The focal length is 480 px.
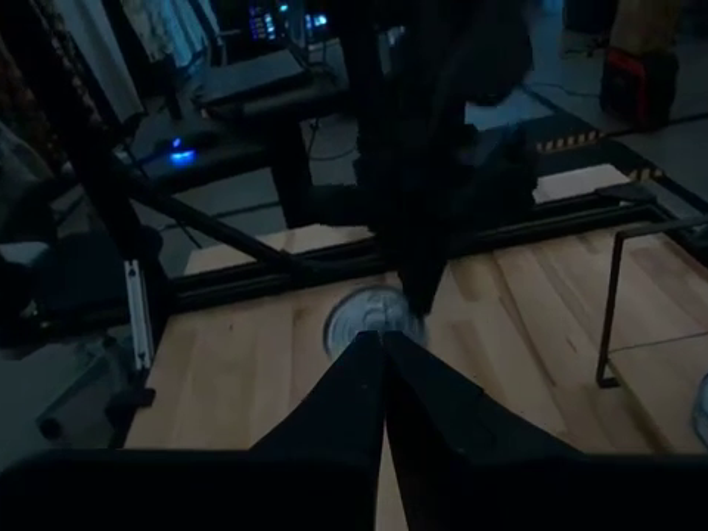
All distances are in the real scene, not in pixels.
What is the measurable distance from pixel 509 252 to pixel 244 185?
263.8cm

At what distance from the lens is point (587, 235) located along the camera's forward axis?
2.296ft

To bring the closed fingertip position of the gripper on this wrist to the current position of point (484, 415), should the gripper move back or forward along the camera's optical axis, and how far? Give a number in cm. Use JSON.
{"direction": "back", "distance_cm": 4.3}

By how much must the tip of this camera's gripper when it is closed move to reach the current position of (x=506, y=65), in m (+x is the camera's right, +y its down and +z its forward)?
(0.081, -0.134, 0.168)

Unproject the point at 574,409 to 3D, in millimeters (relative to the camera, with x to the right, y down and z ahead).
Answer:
(215, 141, 474)

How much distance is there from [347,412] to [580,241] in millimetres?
703

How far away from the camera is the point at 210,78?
4.197 feet

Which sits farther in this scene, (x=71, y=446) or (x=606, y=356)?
(x=71, y=446)

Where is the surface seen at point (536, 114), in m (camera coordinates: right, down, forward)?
(1.213, -1.010, 3.243)

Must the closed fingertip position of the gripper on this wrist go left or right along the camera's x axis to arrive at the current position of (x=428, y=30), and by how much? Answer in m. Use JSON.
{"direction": "right", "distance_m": 0.037}

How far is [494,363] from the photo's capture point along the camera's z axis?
538 millimetres

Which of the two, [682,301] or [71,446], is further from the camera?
[71,446]

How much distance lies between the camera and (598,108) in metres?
3.170

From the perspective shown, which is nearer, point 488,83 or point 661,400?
point 488,83

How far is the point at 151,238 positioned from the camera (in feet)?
2.179

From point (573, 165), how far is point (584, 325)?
2.360 m

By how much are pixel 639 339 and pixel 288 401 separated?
39.2cm

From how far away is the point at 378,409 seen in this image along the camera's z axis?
68 millimetres

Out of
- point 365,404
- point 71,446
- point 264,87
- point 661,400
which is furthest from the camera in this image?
point 71,446

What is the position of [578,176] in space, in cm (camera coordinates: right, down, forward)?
(38.1, -15.1, 82.6)

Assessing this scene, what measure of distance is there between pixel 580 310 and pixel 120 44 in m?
3.978

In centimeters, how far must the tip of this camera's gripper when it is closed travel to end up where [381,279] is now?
59.4

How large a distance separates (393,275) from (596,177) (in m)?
0.395

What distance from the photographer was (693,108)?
293.6cm

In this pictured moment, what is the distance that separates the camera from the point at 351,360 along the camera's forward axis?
0.085 m

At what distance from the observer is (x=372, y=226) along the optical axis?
347 mm

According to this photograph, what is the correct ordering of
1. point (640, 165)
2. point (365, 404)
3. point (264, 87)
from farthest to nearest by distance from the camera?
point (640, 165), point (264, 87), point (365, 404)
